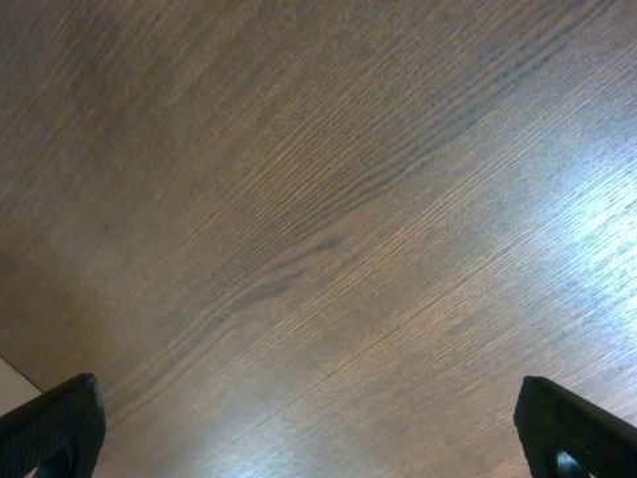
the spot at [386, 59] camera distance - 0.24 m
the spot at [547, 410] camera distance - 0.08 m
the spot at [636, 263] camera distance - 0.27 m
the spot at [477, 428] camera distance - 0.32 m
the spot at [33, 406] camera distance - 0.07 m
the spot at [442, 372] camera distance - 0.31 m
